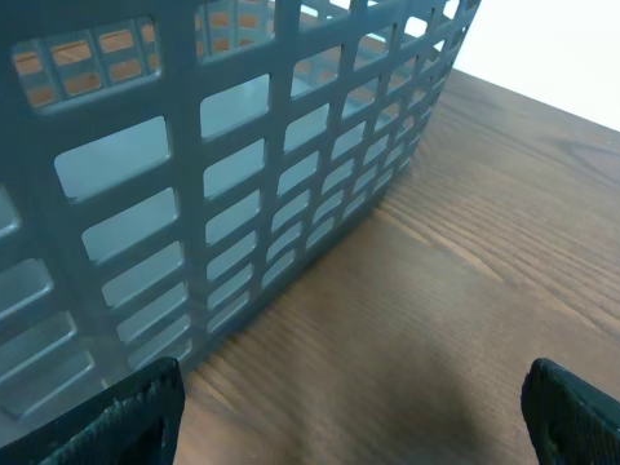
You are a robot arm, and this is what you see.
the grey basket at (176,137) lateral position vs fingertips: Left 4.4 cm.
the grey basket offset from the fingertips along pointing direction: 3.6 cm.
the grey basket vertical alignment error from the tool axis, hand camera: Up 4.7 cm.
